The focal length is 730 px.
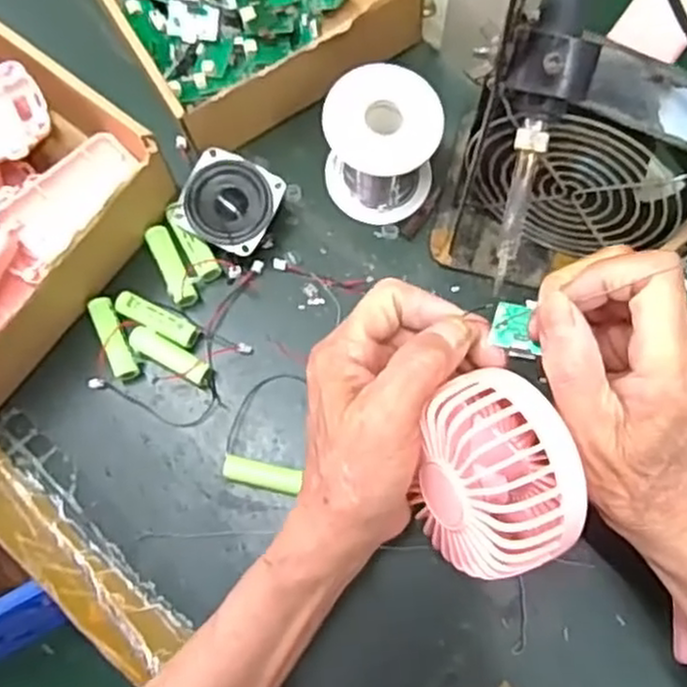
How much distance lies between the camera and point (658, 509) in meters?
0.289

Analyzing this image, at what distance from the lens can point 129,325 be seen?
1.458ft

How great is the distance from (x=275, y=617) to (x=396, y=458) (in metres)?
0.093

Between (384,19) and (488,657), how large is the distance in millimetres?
371

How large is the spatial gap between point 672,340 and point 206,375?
0.264 meters

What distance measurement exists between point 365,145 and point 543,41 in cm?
14.8

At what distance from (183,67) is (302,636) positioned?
348 mm

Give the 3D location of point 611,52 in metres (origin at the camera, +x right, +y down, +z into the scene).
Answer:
(0.125, -0.133, 0.349)

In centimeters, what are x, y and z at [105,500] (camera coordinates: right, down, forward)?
(-13.6, 9.1, 42.1)

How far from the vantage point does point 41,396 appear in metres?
0.440

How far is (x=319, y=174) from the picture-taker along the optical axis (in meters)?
0.474

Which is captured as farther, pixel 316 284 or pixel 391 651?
pixel 316 284

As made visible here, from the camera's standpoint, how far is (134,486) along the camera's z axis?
1.383ft

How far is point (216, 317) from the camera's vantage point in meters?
0.451

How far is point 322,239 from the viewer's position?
1.522 feet

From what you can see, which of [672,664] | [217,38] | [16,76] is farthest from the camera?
[217,38]

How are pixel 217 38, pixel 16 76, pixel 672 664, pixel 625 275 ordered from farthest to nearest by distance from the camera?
pixel 217 38 → pixel 16 76 → pixel 672 664 → pixel 625 275

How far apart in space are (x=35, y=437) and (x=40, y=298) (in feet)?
0.278

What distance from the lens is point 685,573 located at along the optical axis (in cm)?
30.1

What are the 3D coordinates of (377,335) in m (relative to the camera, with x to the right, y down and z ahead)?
(0.015, -0.003, 0.321)

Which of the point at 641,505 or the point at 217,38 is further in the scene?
the point at 217,38

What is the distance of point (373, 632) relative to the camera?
15.58 inches

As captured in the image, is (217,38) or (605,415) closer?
(605,415)
